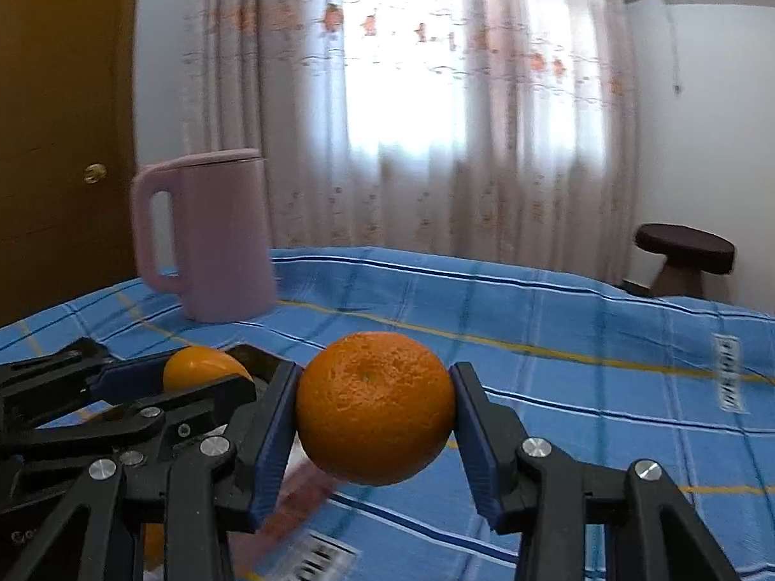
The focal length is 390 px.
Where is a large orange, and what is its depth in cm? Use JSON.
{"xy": [376, 399], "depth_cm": 9.3}
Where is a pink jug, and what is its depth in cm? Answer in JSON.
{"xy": [224, 278], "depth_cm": 46.3}
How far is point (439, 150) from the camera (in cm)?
133.1
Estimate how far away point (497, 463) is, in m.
0.070
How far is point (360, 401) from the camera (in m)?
0.093
